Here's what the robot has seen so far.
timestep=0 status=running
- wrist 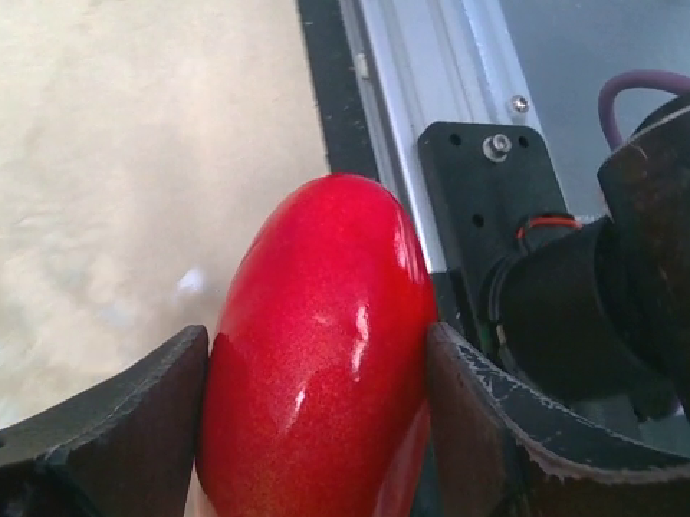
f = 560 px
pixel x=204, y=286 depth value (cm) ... 19.9
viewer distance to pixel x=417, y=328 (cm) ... 14.0
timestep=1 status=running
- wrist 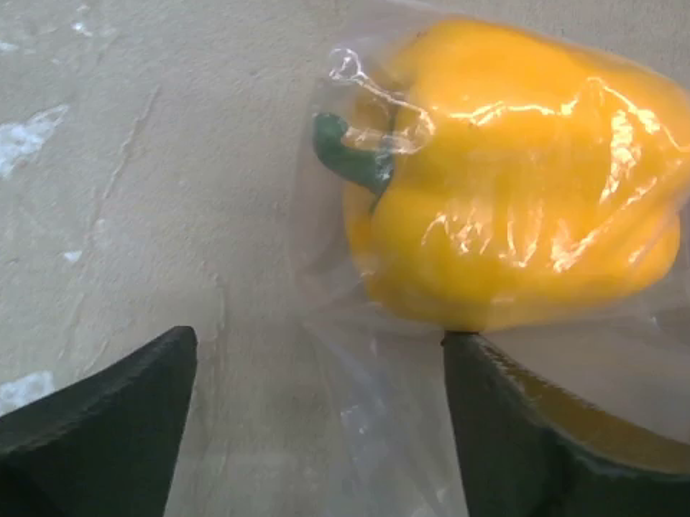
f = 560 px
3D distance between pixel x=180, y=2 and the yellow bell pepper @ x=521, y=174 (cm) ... 11.2
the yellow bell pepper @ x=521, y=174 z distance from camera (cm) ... 11.3
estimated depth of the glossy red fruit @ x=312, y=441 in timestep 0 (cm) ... 11.6
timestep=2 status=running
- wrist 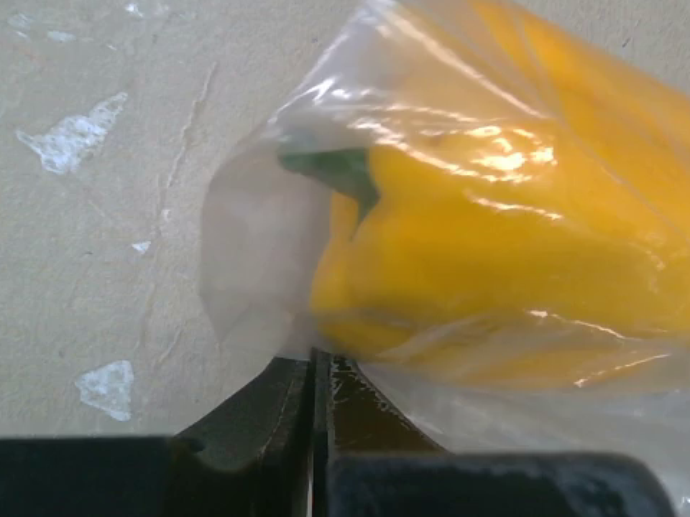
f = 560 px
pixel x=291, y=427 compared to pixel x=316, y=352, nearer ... pixel x=291, y=427
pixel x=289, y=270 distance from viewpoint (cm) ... 15.5
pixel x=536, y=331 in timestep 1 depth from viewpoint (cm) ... 18.2
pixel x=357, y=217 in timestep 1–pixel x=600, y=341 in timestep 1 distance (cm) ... 11.3
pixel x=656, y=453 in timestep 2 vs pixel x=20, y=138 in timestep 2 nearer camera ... pixel x=20, y=138 in timestep 2
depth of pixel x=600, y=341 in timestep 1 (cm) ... 18.8
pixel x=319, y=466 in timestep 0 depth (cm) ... 11.6
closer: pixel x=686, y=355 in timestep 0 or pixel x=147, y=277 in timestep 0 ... pixel x=686, y=355 in timestep 0
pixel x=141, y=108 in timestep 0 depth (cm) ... 21.2
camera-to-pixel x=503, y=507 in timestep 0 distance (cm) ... 7.4
